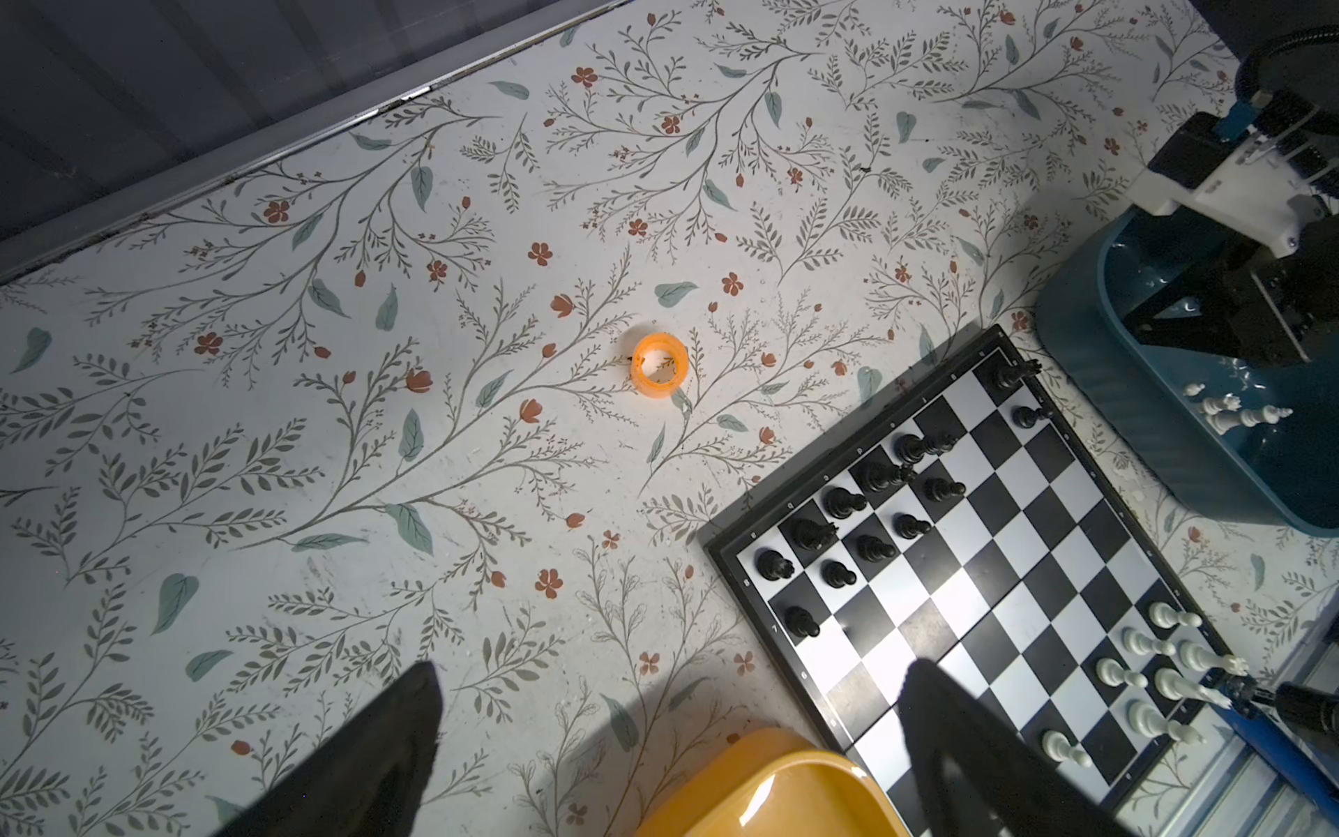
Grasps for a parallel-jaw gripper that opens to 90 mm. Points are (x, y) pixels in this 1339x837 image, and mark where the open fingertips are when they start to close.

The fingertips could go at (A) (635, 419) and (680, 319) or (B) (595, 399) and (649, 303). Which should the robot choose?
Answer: A

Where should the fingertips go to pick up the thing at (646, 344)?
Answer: [[619, 351], [697, 386]]

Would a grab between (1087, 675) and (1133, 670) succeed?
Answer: Yes

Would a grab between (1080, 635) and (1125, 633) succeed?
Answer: No

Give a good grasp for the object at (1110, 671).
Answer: [[1100, 633], [1120, 713]]

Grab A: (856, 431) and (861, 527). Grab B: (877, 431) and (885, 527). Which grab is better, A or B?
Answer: B

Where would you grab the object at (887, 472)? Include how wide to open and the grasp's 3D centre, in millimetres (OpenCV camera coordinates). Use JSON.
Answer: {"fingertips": [[844, 452], [916, 503]], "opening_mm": 59, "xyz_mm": [141, 37, 316]}

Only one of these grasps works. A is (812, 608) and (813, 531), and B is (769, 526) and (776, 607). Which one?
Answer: B

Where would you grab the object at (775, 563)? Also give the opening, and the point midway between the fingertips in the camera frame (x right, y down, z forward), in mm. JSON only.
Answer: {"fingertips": [[748, 566], [797, 566]], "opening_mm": 32, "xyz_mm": [66, 88, 299]}

